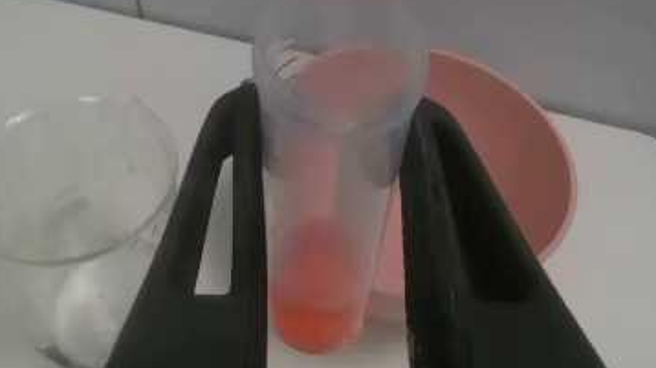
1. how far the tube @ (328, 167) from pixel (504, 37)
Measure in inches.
Roughly 11.6 inches
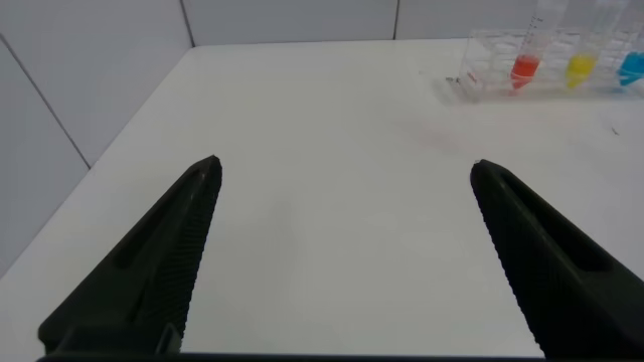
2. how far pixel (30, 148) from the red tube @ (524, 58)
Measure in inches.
Roughly 22.0 inches
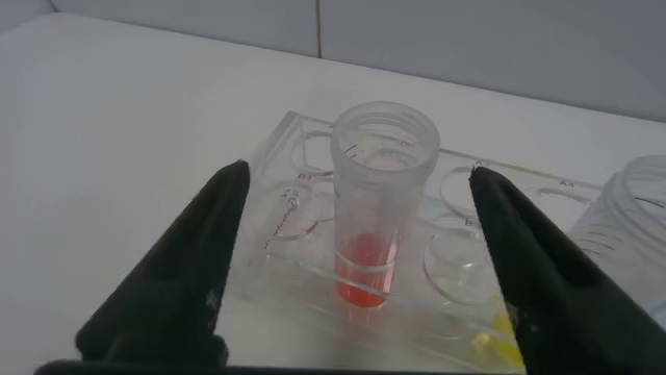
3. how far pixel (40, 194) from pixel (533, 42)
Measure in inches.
Roughly 15.7 inches
